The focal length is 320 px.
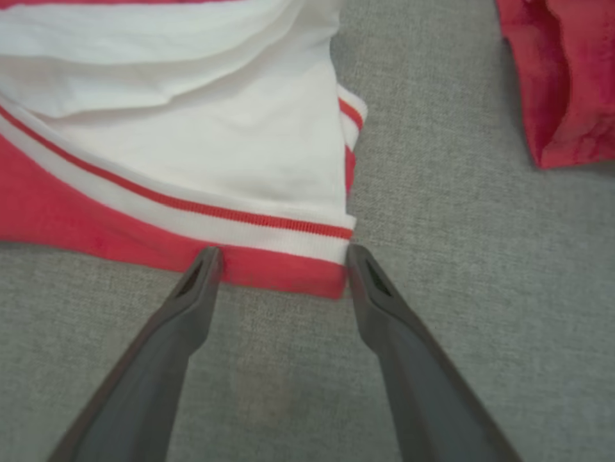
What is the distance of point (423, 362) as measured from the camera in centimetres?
7.0

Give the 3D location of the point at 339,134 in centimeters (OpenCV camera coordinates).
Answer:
(1.1, -3.5, 11.8)

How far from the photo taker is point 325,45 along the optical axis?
0.128m

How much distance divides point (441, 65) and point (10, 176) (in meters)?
0.178

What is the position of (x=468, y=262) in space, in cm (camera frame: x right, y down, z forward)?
(5.7, 1.1, 11.8)

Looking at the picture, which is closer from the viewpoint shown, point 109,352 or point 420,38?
point 109,352

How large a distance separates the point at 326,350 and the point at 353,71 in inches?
4.22

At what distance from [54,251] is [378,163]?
125 millimetres

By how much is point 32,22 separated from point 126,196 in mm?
93

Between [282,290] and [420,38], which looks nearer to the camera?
[282,290]

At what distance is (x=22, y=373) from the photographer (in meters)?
0.097

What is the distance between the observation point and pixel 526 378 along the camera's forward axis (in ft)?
0.371

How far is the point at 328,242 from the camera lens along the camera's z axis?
11.0 centimetres

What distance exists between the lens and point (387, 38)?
13.5cm

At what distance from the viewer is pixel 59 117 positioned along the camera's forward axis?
11.3cm

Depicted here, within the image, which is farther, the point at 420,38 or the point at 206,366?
the point at 420,38

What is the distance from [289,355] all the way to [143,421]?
0.183ft

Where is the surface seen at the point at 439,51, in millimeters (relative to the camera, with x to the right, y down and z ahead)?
(54, -75, 136)

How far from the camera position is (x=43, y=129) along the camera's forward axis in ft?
0.363

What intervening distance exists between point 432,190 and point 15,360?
16.2 centimetres

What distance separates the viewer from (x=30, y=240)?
105 mm
